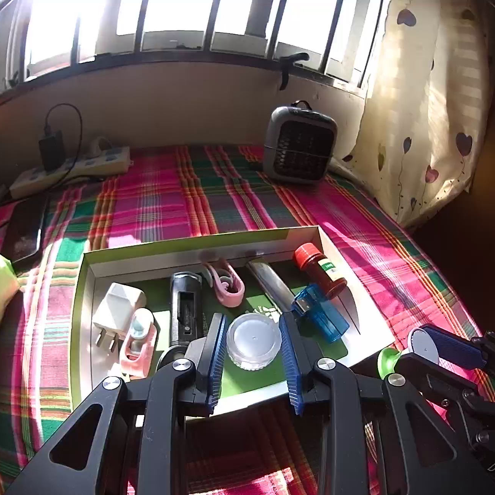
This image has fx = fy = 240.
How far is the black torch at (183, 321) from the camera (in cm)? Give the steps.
Real size ≈ 2.4 cm
Opposite edges: (170, 319), (202, 324)
Size in the image = √((202 − 170)² + (324 − 319)²) = 32 px
Depth = focal length × real size / size in the image = 240 × 2.4 / 32 = 18.0 cm
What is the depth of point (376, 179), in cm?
53.0
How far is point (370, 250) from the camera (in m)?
0.30
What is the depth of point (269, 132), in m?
0.34
